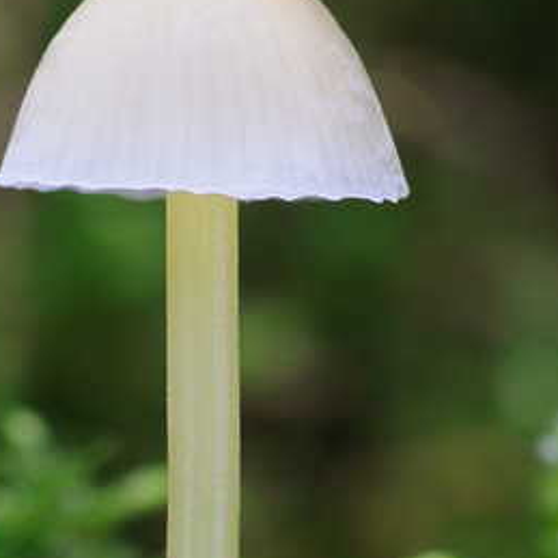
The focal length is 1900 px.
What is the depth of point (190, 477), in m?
0.09
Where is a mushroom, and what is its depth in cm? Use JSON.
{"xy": [205, 136], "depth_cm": 8.4}
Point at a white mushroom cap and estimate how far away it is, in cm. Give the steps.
Location: (205, 89)
Edge pixels: (33, 80), (373, 98)
Span in the image = √((373 − 33)² + (98 − 80)²) = 340 px
Physical span ≈ 1.5 cm
Depth = focal length × physical span ÷ span in the image = 1900 × 1.5 ÷ 340 = 8.4 cm
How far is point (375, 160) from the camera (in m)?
0.09
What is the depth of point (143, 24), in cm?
8.7
